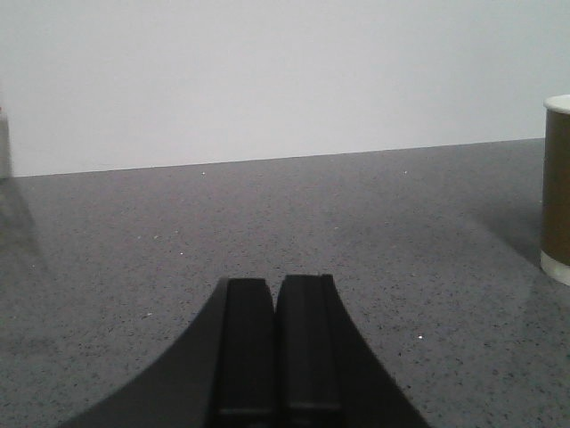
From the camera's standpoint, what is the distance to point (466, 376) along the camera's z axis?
252 mm

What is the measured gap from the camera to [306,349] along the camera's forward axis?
0.271 feet

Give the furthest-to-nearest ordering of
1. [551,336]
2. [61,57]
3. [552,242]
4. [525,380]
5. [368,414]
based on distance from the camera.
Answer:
[61,57], [552,242], [551,336], [525,380], [368,414]

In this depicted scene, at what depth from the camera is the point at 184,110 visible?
67.8 cm

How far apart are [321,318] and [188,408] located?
36 millimetres

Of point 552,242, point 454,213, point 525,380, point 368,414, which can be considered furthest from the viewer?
point 454,213

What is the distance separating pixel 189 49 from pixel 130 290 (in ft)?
1.353

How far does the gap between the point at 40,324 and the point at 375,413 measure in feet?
1.048

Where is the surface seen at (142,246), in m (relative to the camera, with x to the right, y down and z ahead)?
(-0.129, 0.050, 0.431)

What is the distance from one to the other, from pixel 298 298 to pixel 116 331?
0.249 m

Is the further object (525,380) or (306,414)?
(525,380)

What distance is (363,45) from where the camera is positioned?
658 mm

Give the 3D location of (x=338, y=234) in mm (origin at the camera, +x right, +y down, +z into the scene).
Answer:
(64, 38, 433)

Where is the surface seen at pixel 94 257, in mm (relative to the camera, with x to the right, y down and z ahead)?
(-168, 58, 415)

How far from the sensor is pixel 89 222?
0.494 metres

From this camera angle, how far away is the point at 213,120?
27.00 inches

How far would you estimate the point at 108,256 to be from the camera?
16.35 inches

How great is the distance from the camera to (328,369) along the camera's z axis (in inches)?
3.04

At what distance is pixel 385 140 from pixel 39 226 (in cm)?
50.6

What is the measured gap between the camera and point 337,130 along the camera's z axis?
70.1 cm

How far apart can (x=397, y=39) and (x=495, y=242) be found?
37.5cm

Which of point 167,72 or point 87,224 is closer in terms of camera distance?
point 87,224

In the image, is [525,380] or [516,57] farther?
[516,57]
